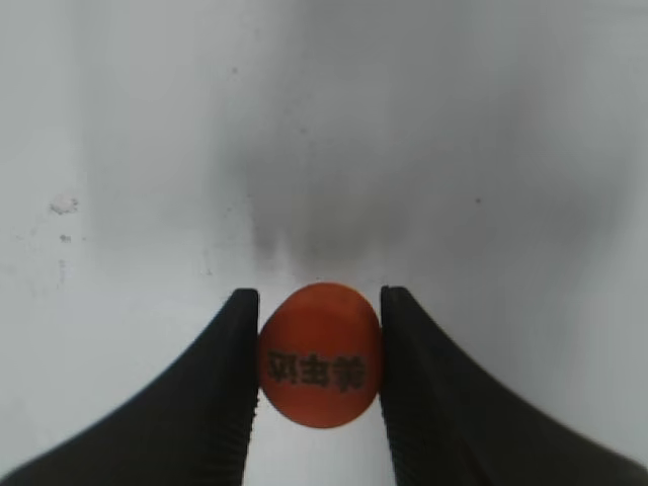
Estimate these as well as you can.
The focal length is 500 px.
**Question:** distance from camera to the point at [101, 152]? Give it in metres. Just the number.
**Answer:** 0.133

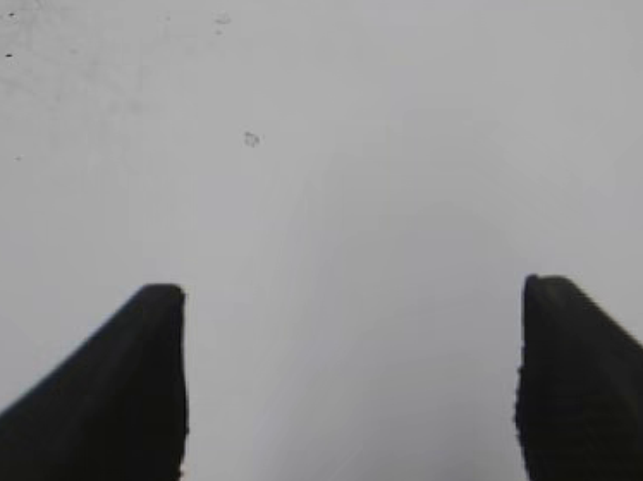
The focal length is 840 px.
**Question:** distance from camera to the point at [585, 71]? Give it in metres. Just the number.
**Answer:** 0.442

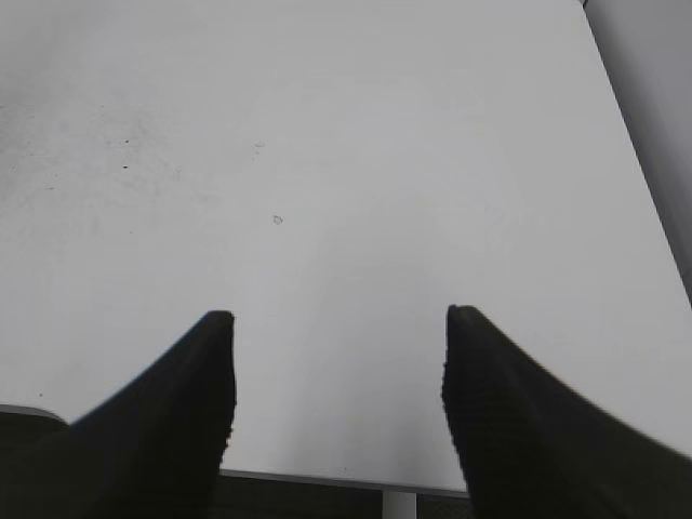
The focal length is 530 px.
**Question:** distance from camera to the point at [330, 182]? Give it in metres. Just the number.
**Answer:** 0.436

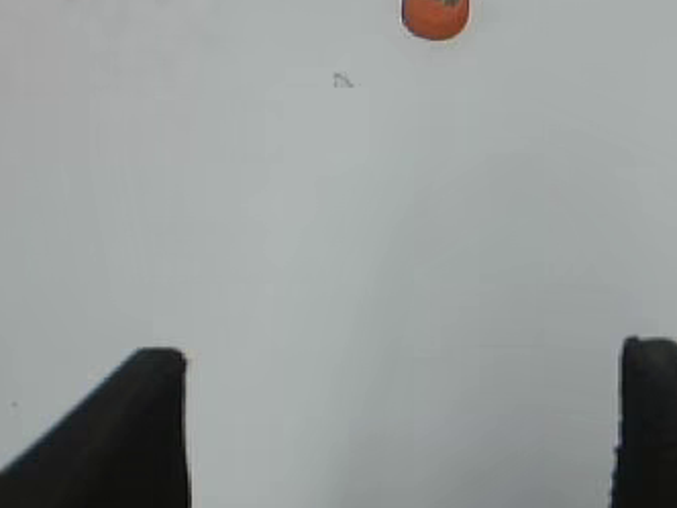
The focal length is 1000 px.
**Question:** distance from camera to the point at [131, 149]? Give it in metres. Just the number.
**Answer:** 0.391

